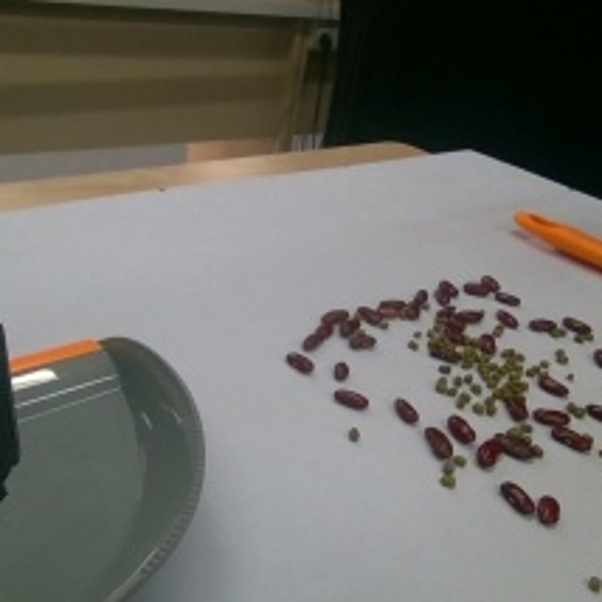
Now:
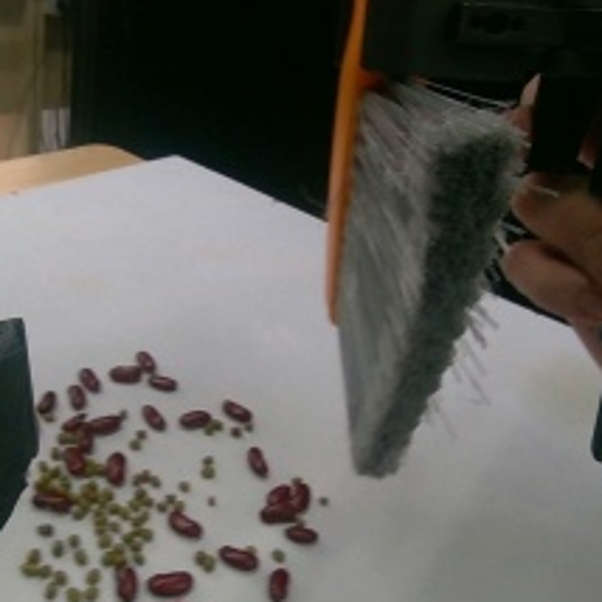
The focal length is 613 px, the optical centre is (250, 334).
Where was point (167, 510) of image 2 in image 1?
[535, 375]
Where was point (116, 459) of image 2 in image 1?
[487, 338]
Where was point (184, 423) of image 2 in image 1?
[532, 326]
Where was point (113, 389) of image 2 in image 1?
[467, 297]
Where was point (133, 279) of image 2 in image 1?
[459, 231]
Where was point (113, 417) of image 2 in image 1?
[476, 313]
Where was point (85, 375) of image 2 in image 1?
[445, 285]
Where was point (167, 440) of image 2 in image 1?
[520, 335]
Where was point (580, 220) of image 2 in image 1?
out of view
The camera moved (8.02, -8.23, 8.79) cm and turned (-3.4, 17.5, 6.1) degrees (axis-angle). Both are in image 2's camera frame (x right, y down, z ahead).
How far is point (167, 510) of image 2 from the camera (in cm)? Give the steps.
In image 1: (535, 375)
Lens distortion: small
Without the rotation = (535, 375) rotated by (3.4, -17.5, -6.1) degrees = (331, 318)
Disparity in y = 318 - 510 = -192 px
Pixels from centre = 318 - 334 = -16 px
Depth = (focal length * move down - pixels from centre * move ahead) / disparity = (613 * (-8.23) - (-16) * 8.79) / (-192) = (-5044.99 - (-140.64)) / (-192) = -4904.35 / (-192) = 25.5 cm
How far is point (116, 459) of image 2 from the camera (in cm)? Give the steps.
In image 1: (487, 338)
Lens distortion: small
Without the rotation = (487, 338) rotated by (3.4, -17.5, -6.1) degrees = (287, 288)
Disparity in x = 287 - 116 = 171 px
Pixels from centre = 287 - 250 = 37 px
Depth = (focal length * move right - pixels from centre * move ahead) / disparity = (613 * 8.02 - 37 * 8.79) / 171 = (4916.26 - 325.23) / 171 = 4591.03 / 171 = 26.8 cm
